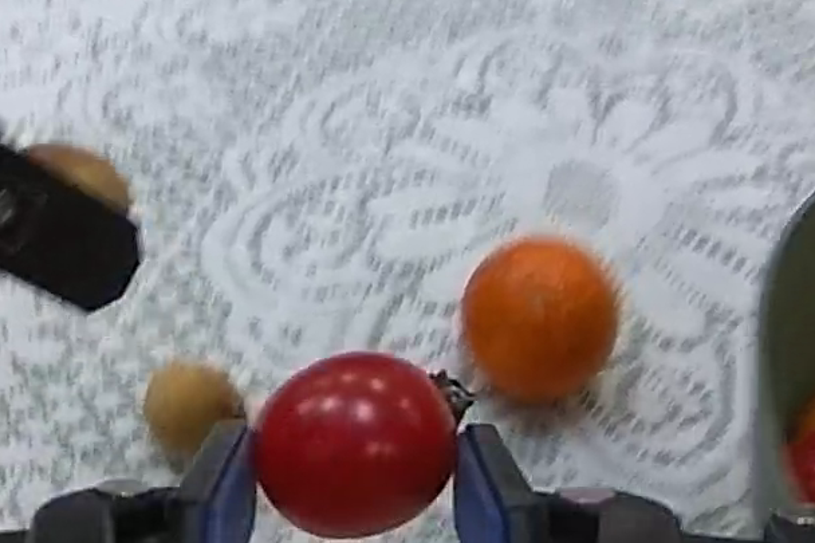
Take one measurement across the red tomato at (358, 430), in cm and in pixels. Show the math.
Real span ~ 2.8 cm
Opposite edges: (334, 537), (377, 352)
Span in pixels = sqrt((377 - 334)**2 + (537 - 352)**2) = 190 px
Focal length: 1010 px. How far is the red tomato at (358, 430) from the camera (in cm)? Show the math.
Depth = focal length * real span / span in pixels = 1010 * 2.8 / 190 = 14.9 cm
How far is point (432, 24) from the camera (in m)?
0.454
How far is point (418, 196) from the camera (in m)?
0.353
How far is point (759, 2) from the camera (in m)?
0.465
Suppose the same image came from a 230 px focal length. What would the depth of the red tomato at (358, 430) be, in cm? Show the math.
Depth = focal length * real span / span in pixels = 230 * 2.8 / 190 = 3.4 cm
